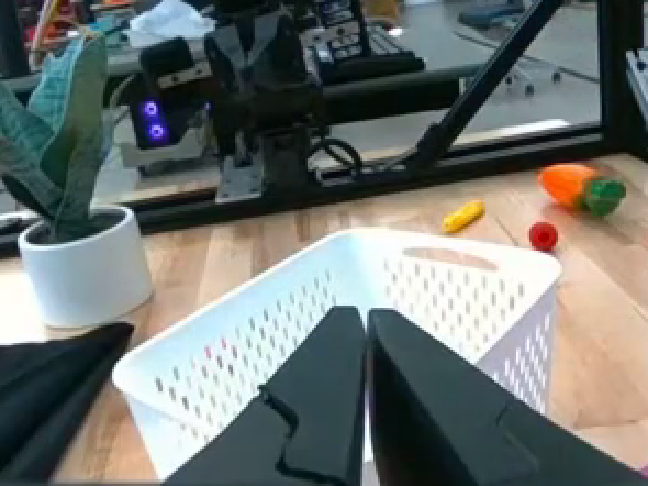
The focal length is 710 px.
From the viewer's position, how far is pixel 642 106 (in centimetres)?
75.3

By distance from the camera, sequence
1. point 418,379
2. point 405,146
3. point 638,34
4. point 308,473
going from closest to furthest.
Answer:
point 308,473, point 418,379, point 638,34, point 405,146

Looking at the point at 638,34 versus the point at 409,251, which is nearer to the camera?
the point at 409,251

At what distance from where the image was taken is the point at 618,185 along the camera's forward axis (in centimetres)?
64.0

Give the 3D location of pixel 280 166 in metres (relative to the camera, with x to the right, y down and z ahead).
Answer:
(-0.050, -0.086, 0.790)

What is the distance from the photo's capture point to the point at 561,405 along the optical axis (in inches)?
16.72

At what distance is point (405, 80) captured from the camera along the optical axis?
3.551ft

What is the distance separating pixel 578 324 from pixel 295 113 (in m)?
0.379

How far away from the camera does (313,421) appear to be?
0.229 ft

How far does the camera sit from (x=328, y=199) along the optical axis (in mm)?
793

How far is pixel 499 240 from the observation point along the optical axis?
24.97 inches

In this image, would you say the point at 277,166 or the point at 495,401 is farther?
the point at 277,166

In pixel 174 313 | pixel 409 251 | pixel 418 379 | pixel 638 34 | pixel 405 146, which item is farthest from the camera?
pixel 405 146

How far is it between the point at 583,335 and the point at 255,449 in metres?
0.458

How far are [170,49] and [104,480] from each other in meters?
0.337

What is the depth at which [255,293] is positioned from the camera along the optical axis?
1.348ft

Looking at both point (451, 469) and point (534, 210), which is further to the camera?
point (534, 210)

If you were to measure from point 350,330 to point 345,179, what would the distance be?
2.319 feet

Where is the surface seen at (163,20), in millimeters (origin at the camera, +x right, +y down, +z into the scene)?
(-297, -410, 1288)

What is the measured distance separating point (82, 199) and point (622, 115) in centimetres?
56.9

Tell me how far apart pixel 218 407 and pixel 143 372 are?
0.055 m

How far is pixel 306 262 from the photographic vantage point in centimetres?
44.2

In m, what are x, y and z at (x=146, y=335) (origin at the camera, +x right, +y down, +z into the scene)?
(-0.143, 0.074, 0.569)
